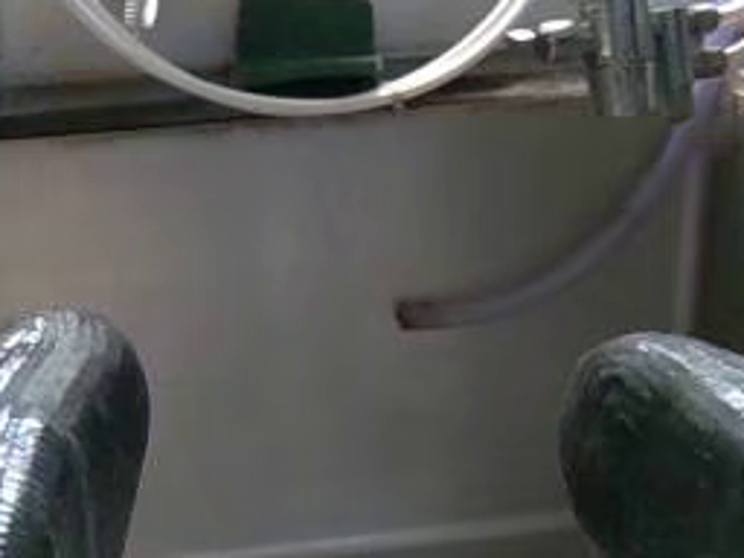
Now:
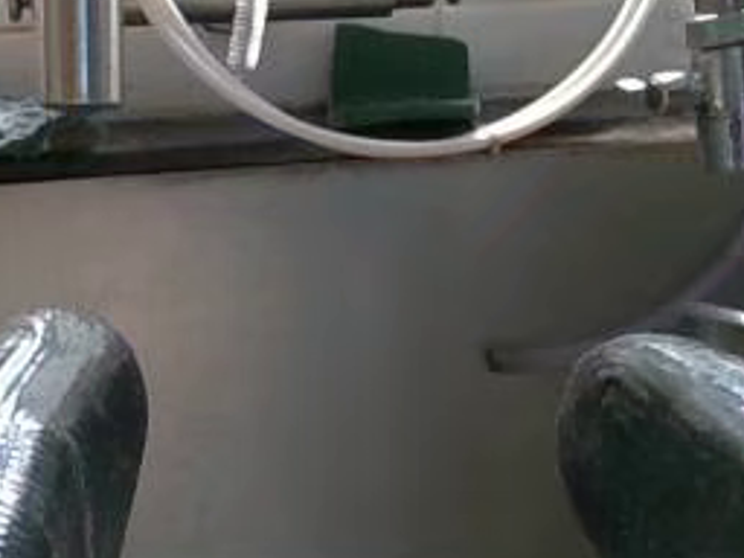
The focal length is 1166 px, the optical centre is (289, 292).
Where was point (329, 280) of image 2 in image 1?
[237, 240]
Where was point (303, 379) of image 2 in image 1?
[214, 340]
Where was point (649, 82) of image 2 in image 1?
[538, 32]
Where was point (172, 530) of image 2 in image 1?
hidden
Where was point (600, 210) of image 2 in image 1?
[504, 166]
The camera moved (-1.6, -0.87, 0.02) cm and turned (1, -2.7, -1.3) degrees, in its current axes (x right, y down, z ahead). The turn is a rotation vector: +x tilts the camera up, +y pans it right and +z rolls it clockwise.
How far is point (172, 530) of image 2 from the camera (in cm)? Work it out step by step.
Same point in image 1: hidden, so can't triangulate
Depth ≈ 53.9 cm
